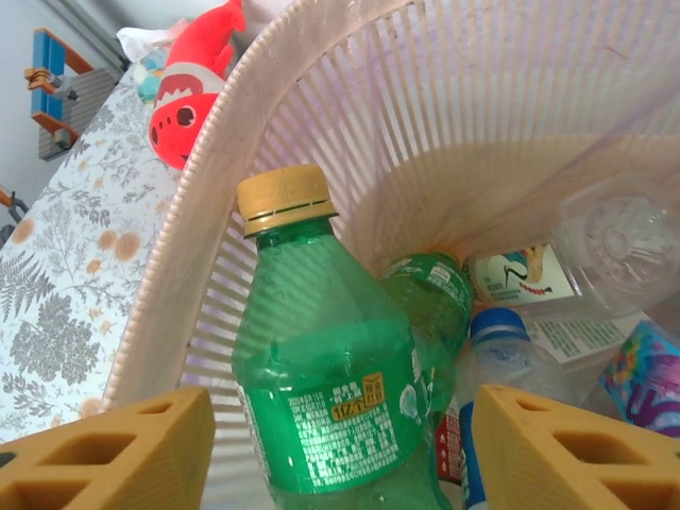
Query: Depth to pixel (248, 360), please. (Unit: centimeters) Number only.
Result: 12.7
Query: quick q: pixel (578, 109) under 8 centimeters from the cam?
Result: No.
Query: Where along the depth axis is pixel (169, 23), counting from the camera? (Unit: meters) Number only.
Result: 0.668
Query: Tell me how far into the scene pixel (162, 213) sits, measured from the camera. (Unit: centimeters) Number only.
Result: 54.7
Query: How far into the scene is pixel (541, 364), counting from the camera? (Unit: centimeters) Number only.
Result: 17.4
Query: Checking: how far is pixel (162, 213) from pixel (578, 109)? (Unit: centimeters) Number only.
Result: 49.9
